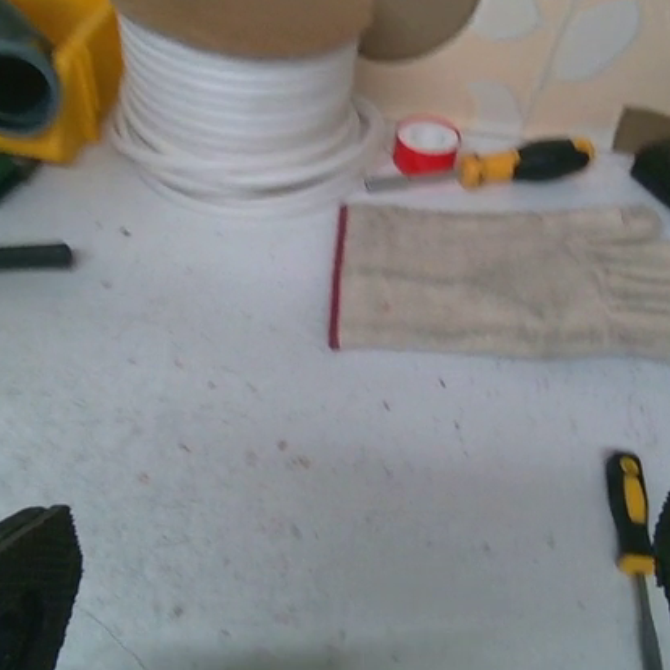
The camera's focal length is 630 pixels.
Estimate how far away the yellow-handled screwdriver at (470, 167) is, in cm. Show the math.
True size: about 17.6 cm
Endpoints: (367, 179), (594, 154)
Size in pixels = sqrt((594 - 367)^2 + (179 - 154)^2) = 228 px
Depth = focal length * true size / size in pixels = 630 * 17.6 / 228 = 48.6 cm
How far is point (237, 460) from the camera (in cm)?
31.0
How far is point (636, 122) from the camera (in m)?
0.537
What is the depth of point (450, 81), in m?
0.531
